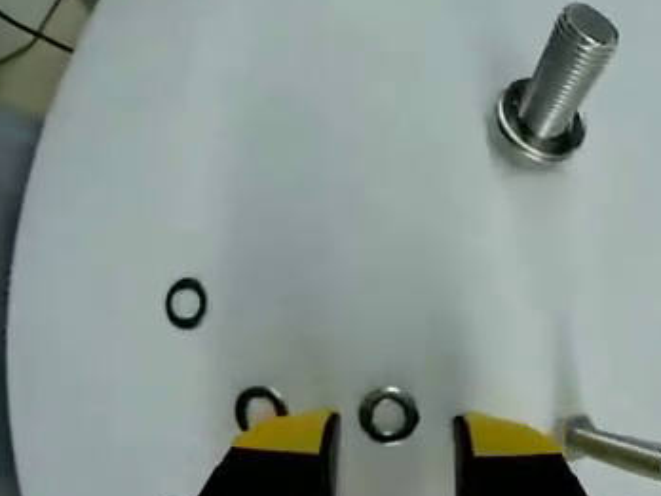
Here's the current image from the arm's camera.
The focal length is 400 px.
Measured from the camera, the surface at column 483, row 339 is 125 millimeters away.
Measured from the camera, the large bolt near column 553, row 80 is 101 millimeters away.
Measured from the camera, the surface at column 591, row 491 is 102 millimeters away.
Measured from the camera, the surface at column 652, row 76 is 145 millimeters away.
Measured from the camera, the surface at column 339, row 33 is 172 millimeters away.
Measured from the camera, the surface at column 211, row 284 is 144 millimeters away.
